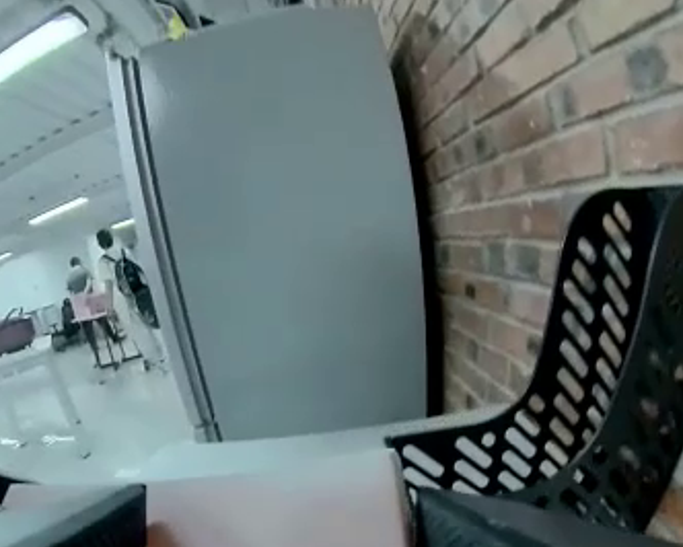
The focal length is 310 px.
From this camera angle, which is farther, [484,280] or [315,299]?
[315,299]

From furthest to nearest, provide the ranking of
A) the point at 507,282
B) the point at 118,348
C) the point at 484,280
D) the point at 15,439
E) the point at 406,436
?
the point at 118,348
the point at 15,439
the point at 484,280
the point at 507,282
the point at 406,436

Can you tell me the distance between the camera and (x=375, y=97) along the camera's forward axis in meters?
0.587

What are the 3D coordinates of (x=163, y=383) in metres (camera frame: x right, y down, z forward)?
(-1.794, 1.077, 2.666)

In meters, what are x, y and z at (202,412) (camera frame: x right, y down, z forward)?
(-0.302, 0.302, 0.589)

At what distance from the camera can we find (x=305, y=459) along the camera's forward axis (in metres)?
0.379

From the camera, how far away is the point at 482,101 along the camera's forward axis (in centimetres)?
45.0

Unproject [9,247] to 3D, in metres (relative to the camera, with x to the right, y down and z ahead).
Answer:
(-4.913, -0.703, 3.170)

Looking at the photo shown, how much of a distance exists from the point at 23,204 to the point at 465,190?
533.6cm

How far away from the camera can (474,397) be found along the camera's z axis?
0.585m

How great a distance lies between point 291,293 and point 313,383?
0.654 feet

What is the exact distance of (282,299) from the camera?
598 millimetres

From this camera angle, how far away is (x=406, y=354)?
64.4 centimetres

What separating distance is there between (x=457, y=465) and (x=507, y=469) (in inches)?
1.93

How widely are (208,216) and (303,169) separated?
0.198m

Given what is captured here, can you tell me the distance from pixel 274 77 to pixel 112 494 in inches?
26.19

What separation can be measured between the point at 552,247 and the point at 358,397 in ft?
1.515

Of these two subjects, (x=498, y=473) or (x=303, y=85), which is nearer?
(x=498, y=473)

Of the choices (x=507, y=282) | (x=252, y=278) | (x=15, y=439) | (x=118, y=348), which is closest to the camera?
(x=507, y=282)

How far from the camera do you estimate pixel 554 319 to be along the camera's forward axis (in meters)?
0.233

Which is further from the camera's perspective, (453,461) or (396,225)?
(396,225)

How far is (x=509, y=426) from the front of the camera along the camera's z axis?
237 mm

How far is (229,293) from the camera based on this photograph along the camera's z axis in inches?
22.90
